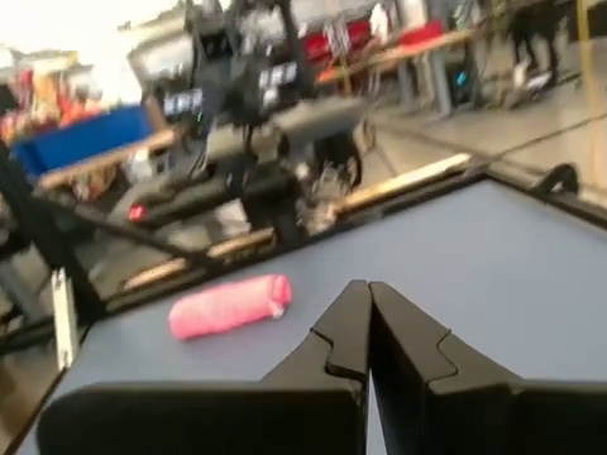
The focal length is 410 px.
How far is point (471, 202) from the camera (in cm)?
69.4
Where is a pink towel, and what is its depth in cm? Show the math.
Position in the image: (235, 303)
Edges: (169, 322), (289, 290)
Span in the image = sqrt((289 - 169)^2 + (322 - 290)^2) = 124 px
Actual span: about 16.9 cm
Depth = focal length * actual span / span in the image = 410 * 16.9 / 124 = 55.9 cm
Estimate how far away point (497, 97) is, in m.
5.146
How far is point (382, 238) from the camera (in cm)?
67.7
